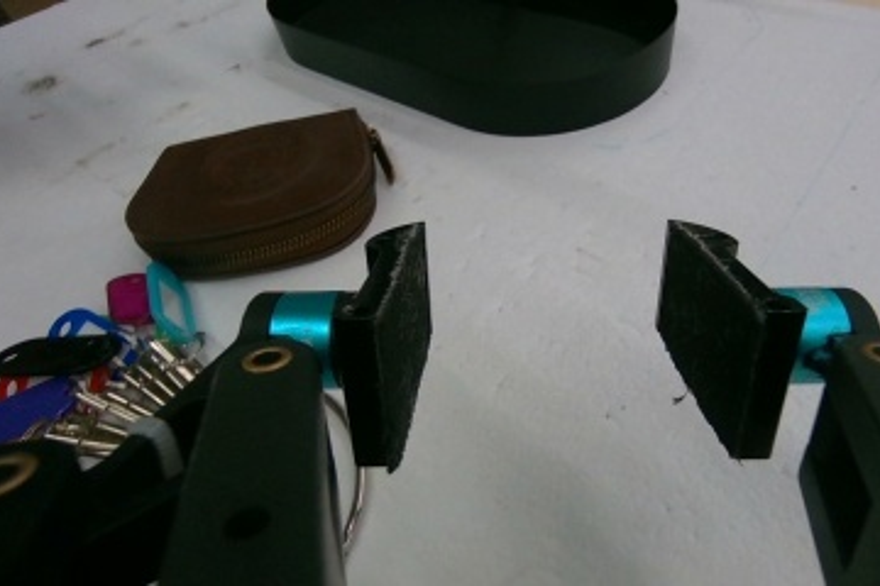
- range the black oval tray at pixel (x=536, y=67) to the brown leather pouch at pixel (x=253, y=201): 7.3 inches
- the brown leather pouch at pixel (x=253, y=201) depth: 8.9 inches
